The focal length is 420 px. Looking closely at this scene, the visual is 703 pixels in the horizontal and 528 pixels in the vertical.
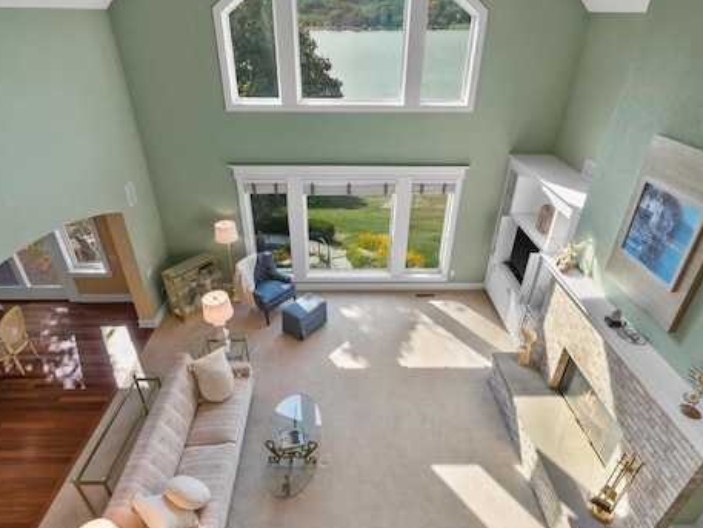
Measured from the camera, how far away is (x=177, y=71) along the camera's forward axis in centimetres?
581

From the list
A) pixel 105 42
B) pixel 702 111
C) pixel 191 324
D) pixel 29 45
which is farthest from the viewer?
pixel 191 324

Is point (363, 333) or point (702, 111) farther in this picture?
point (363, 333)

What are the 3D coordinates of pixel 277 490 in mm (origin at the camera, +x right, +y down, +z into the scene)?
(-771, 2349, 4332)

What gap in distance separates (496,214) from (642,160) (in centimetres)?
318

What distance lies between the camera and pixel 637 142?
3905mm

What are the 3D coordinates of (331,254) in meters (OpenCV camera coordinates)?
(-0.38, -0.17, 7.80)

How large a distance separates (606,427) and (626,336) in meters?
1.03

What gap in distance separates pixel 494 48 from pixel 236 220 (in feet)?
15.3

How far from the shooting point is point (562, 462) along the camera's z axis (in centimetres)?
425

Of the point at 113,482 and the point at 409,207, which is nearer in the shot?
the point at 113,482

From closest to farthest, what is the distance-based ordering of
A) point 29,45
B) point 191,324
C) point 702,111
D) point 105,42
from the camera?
point 702,111 < point 29,45 < point 105,42 < point 191,324

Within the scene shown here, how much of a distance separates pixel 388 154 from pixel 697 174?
3985mm

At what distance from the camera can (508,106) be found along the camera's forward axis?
240 inches

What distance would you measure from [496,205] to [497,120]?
1.37 metres

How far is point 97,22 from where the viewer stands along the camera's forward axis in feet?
16.9

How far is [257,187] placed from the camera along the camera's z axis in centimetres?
675

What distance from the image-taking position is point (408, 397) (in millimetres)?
5479

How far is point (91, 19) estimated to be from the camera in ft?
16.5

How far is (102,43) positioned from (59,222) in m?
2.44

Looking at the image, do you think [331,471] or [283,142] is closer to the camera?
[331,471]

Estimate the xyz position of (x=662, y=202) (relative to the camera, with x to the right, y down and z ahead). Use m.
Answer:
(2.58, -0.51, 3.51)

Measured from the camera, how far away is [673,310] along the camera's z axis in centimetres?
341
